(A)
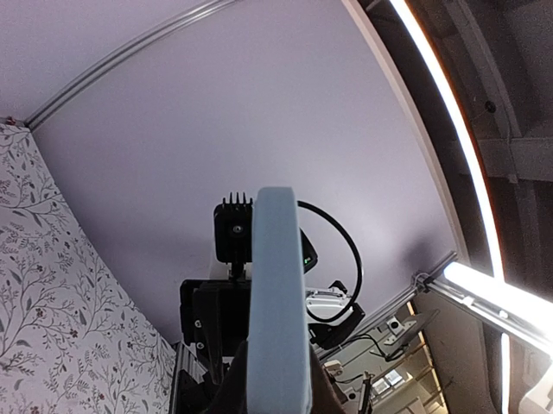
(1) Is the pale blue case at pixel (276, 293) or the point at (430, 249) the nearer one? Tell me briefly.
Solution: The pale blue case at pixel (276, 293) is closer.
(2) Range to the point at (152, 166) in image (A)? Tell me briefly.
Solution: 0.673 meters, roughly.
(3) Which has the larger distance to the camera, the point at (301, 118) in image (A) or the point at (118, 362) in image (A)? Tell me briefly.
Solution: the point at (301, 118) in image (A)
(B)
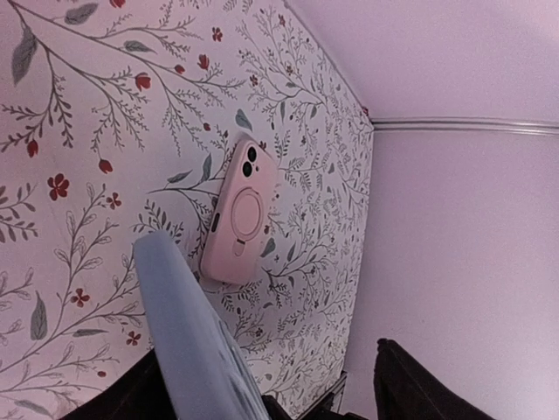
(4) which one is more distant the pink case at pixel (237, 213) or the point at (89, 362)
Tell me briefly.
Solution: The pink case at pixel (237, 213) is farther.
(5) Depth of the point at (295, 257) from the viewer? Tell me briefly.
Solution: Roughly 0.438 meters from the viewpoint.
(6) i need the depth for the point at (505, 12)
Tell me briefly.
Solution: Estimated at 0.292 meters.
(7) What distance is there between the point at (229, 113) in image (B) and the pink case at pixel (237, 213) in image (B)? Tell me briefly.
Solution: Estimated: 0.104 meters.
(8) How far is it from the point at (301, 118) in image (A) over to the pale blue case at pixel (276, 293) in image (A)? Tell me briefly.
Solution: Roughly 0.722 meters.
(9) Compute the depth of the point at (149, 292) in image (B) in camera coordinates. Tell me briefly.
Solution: Close to 0.069 meters.
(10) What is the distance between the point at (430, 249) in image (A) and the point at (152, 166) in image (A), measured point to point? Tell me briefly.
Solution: Roughly 0.886 meters.
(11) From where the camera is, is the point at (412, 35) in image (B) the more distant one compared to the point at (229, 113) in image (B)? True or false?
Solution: True
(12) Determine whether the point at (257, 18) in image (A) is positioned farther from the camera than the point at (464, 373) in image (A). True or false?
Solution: False
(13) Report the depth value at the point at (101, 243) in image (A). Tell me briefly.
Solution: The depth is 0.658 meters.
